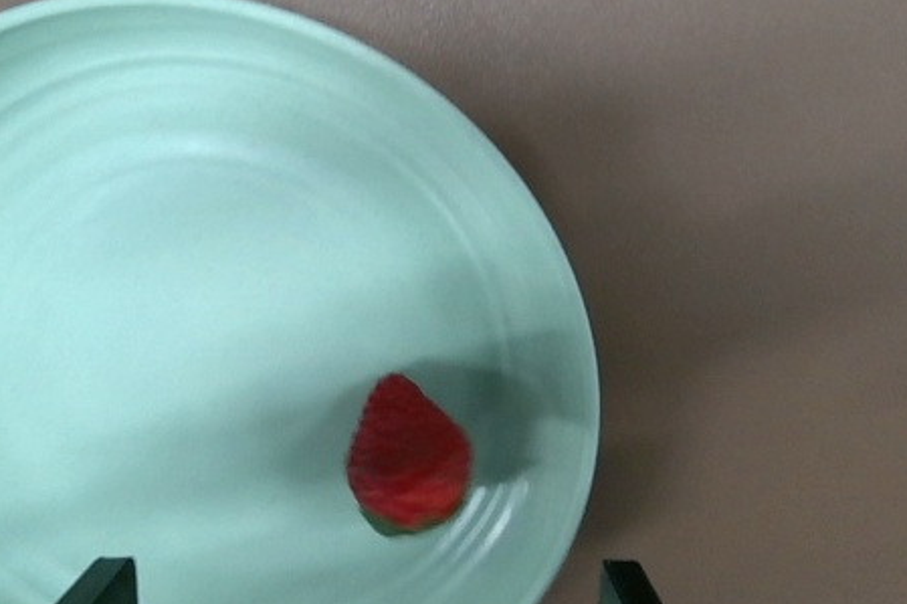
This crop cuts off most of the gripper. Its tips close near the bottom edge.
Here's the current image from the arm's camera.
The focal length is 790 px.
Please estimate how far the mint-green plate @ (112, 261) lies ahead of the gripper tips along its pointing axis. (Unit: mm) The forward offset of the mint-green plate from the gripper's fingertips along the approach axis is 37mm.
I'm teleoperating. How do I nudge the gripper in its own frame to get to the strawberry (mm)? The gripper-frame move from the fingertips to the strawberry is 8mm to the right, 19mm up and 24mm forward.
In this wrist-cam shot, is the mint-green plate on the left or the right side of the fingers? Aligning the TCP with the mint-green plate requires a shift to the left.
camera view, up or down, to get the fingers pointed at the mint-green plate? Per the wrist feed, pointing the jaws at the mint-green plate needs a move up.
